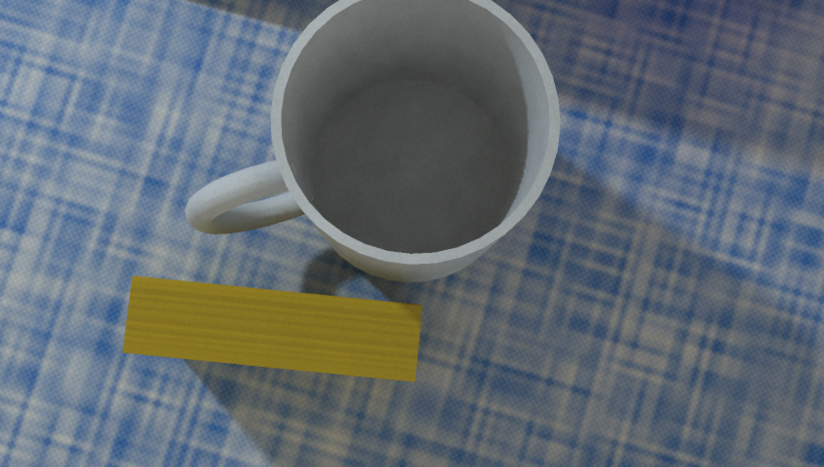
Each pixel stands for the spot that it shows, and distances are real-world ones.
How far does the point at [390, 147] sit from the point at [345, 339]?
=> 100 mm
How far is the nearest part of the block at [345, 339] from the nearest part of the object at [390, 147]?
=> 10 mm
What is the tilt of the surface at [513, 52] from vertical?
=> 0 deg
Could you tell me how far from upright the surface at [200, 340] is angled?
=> 90 deg
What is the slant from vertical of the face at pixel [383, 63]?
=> 0 deg
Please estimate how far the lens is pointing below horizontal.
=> 84 deg
